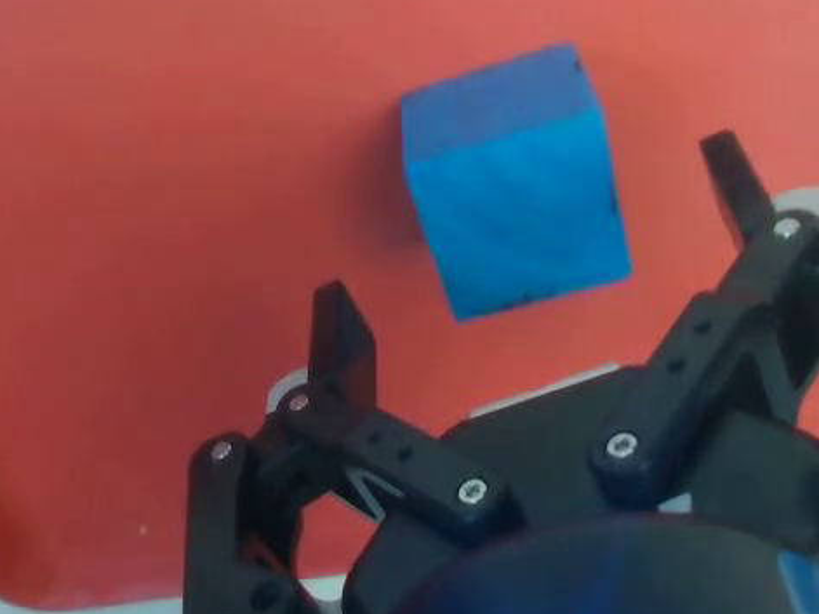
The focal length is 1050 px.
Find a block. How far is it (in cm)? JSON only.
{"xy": [517, 178], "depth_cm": 24.6}
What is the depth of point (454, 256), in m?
0.259
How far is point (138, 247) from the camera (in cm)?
32.7
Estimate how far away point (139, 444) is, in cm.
37.3
